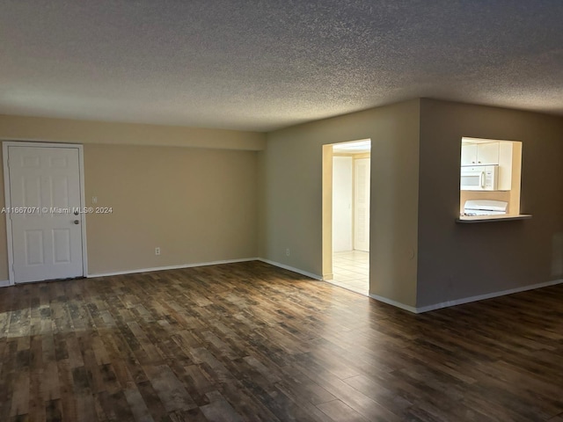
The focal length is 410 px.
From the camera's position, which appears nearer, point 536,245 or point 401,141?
point 401,141

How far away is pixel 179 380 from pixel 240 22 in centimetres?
247

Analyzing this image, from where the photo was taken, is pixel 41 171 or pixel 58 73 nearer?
pixel 58 73

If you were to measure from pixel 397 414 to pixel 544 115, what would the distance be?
4.91 metres

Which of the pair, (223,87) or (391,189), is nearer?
(223,87)

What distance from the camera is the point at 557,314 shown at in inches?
178

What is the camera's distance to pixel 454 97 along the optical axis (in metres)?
4.38

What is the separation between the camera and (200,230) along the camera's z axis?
725 cm

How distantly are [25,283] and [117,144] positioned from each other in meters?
2.46

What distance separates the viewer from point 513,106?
198 inches

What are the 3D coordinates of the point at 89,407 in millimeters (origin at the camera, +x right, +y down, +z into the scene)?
(-1250, 1278, 2660)

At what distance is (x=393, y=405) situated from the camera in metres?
2.65

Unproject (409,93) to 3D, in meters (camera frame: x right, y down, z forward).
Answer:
(1.31, -1.20, 4.19)

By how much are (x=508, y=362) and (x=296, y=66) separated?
2.90 meters

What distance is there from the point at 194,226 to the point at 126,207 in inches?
47.2

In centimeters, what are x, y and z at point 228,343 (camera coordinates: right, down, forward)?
(-49, 121, 374)

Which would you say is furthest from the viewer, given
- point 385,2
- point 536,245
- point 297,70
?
point 536,245

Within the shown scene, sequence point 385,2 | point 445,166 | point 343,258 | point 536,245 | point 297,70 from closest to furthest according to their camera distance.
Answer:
point 385,2, point 297,70, point 445,166, point 536,245, point 343,258

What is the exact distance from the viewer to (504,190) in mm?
5898

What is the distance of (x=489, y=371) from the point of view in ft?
10.3

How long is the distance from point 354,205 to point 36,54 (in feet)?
23.0

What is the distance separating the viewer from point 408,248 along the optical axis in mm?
4641

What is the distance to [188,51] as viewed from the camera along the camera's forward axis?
2.80 metres
